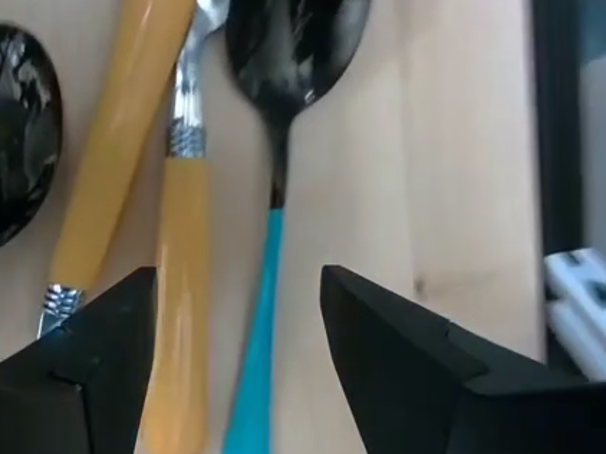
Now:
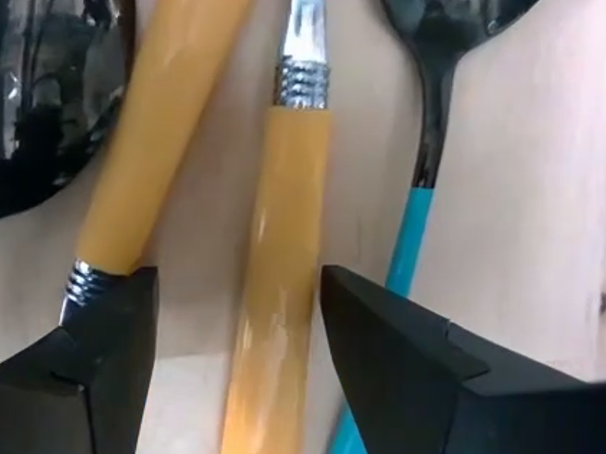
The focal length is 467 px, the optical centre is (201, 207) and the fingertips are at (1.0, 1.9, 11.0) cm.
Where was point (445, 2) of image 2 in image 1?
[273, 83]
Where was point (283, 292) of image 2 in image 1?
[187, 294]
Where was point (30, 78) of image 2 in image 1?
out of view
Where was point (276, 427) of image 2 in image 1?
[192, 397]
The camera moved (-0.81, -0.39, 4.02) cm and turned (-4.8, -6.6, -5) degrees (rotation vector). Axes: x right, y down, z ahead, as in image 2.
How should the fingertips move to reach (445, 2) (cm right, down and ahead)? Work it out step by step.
In image 1: (273, 83)
Lens distortion: small
With the camera's turn undone = (273, 83) rotated by (4.8, 6.6, 5) degrees = (345, 46)
Parallax in x = 345 − 445 = -100 px
Pixels from centre = 345 − 201 = 144 px
Depth = (focal length × move right − pixels from centre × move ahead) / parallax = (467 × (-0.81) − 144 × 4.02) / (-100) = (-378.27 − 578.88) / (-100) = -957.15 / (-100) = 9.6 cm
Right of the camera = (x − centre x) × depth / focal length = (445 − 201) × 9.6 / 467 = 5.0 cm
Down from the camera = (y − centre y) × depth / focal length = (2 − 207) × 9.6 / 467 = -4.2 cm
Offset = (right, down, depth) − fingertips = (5.0, -4.2, 9.6) − (1.0, 1.9, 11.0) = (4.0, -6.1, -1.4) cm
Would closing now pinch that exact spot? no
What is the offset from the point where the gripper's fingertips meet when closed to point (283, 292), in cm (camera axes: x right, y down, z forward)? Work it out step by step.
In image 1: (187, 294)
Lens distortion: small
With the camera's turn undone = (187, 294) rotated by (4.8, 6.6, 5) degrees = (235, 255)
Parallax in x = 235 − 283 = -48 px
Pixels from centre = 235 − 201 = 34 px
Depth = (focal length × move right − pixels from centre × move ahead) / parallax = (467 × (-0.81) − 34 × 4.02) / (-48) = (-378.27 − 136.68) / (-48) = -514.95 / (-48) = 10.7 cm
Right of the camera = (x − centre x) × depth / focal length = (283 − 201) × 10.7 / 467 = 1.9 cm
Down from the camera = (y − centre y) × depth / focal length = (292 − 207) × 10.7 / 467 = 1.9 cm
Offset = (right, down, depth) − fingertips = (1.9, 1.9, 10.7) − (1.0, 1.9, 11.0) = (0.9, 0.0, -0.3) cm
Would closing now pinch that exact spot? yes
